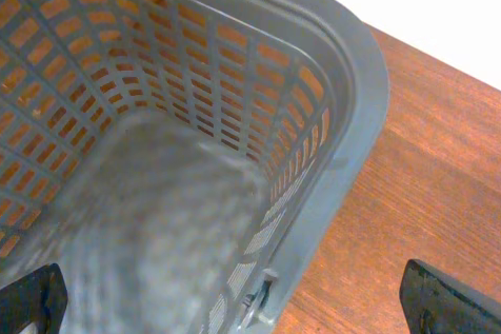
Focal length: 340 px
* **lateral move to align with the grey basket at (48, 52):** 19 cm to the left
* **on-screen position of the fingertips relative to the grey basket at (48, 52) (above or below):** below
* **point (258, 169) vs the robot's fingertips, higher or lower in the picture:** higher
